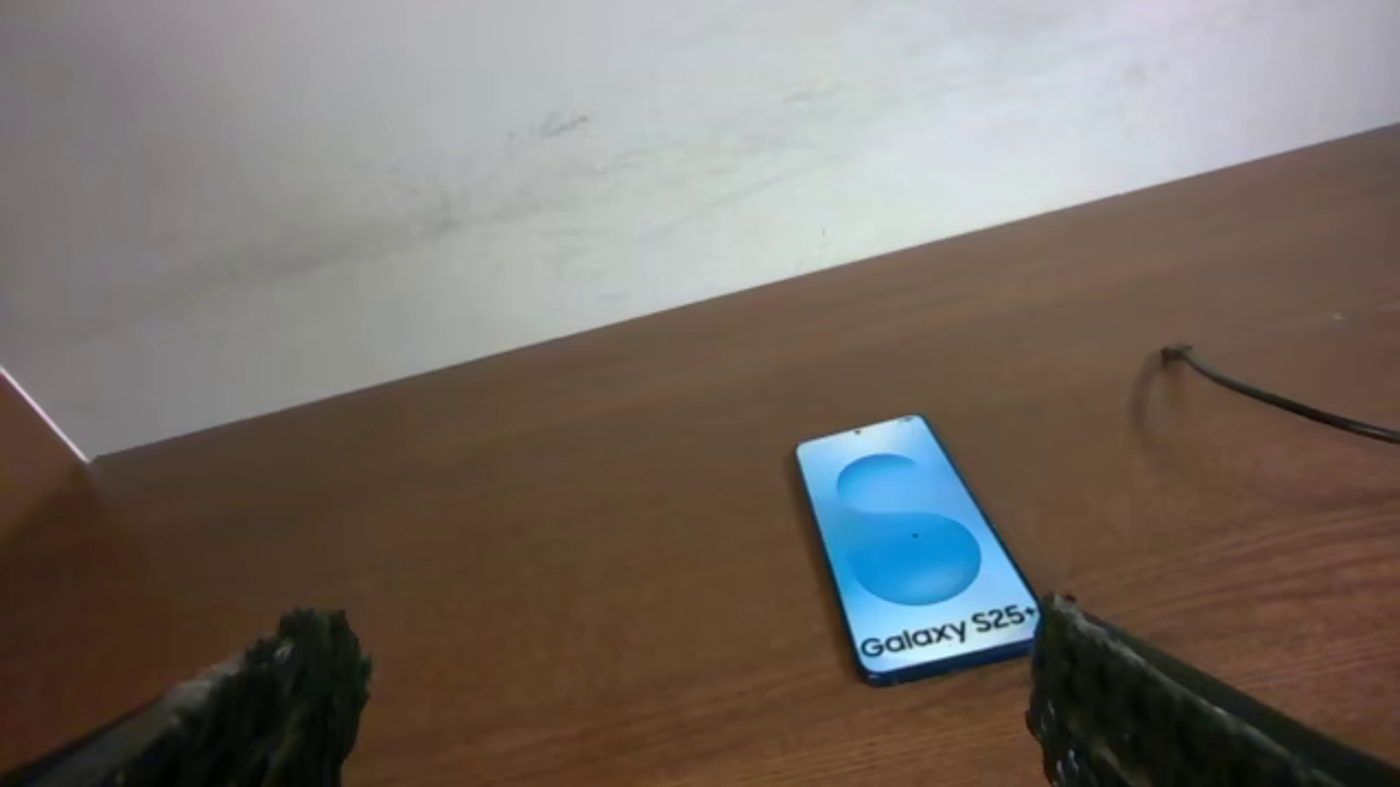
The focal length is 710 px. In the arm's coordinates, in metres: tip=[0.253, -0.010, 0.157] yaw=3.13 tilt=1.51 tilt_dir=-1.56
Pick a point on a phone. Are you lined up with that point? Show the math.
Phone: pixel (941, 611)
Where the gripper would land if it went straight down: below the picture
Error right in the picture ≈ 0.061 m
Error up in the picture ≈ 0.137 m
Picture right, in the arm's axes = (cos(yaw), sin(yaw)) = (cos(3.13), sin(3.13)) = (-1.000, 0.012)
Picture up, in the arm's axes = (-sin(yaw), cos(yaw)) = (-0.012, -1.000)
Move = error right · picture right + error up · picture up = 0.061 · (-1.000, 0.012) + 0.137 · (-0.012, -1.000) = (-0.063, -0.136) m
New position = tip + move = (0.253, -0.010) + (-0.063, -0.136) = (0.190, -0.146) m
Length of the move = √((-0.063)² + (-0.136)²) = 0.150 m
Lined up (within 0.02 m)? 0.150 ≥ 0.02, so no
